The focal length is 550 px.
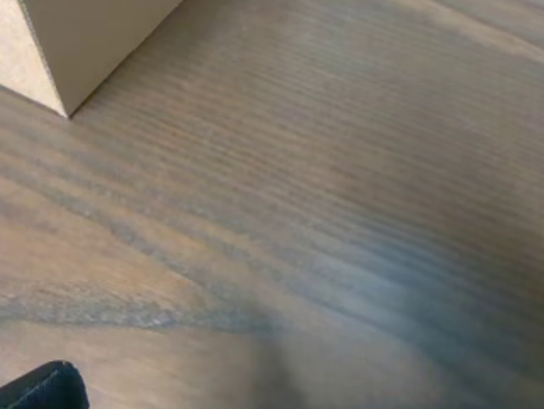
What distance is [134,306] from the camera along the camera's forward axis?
0.198 m

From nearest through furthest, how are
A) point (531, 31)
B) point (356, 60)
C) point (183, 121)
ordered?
point (183, 121)
point (356, 60)
point (531, 31)

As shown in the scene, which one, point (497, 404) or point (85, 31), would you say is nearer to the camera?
point (497, 404)

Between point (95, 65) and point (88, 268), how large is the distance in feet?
0.284

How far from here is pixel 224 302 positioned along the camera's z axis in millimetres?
201

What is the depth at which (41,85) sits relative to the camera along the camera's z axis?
0.225m

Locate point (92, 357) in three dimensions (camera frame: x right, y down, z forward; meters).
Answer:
(-0.058, 0.050, 0.189)

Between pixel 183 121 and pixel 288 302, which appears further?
pixel 183 121

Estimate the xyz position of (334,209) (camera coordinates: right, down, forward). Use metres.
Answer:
(0.026, 0.002, 0.222)

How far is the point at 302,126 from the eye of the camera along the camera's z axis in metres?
0.242

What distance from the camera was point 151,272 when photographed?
20.5cm

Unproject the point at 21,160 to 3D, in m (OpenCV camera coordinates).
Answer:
(-0.095, -0.017, 0.225)

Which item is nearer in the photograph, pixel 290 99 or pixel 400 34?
pixel 290 99

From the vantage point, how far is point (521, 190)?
0.233 metres

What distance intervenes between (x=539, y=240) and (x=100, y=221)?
17.6cm

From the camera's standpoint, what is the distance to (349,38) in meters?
0.272

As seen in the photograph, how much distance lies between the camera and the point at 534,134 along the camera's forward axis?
24.9 centimetres

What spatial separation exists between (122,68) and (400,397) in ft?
0.590

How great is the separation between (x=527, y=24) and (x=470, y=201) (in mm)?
129

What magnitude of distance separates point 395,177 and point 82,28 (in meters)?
0.137

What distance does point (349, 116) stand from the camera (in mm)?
247

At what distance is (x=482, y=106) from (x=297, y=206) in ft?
0.357

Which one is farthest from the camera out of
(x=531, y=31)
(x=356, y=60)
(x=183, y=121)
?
(x=531, y=31)
